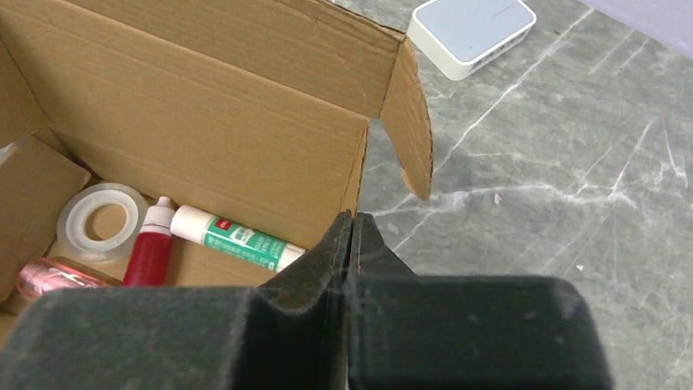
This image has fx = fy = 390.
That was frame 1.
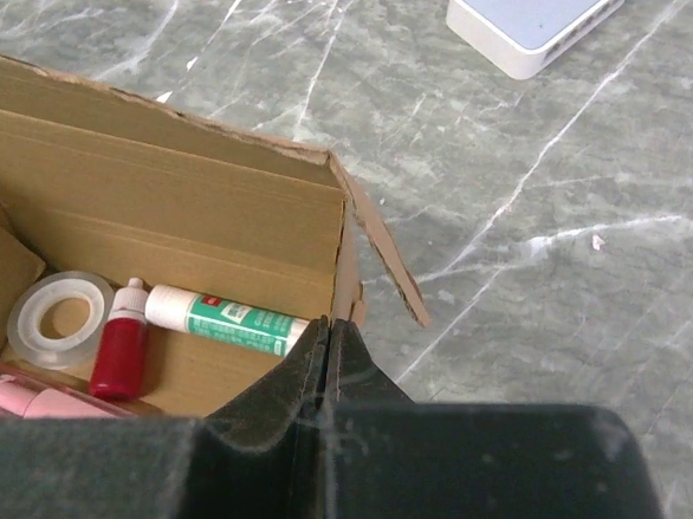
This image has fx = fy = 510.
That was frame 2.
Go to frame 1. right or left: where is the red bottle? left
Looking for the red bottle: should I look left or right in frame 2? left
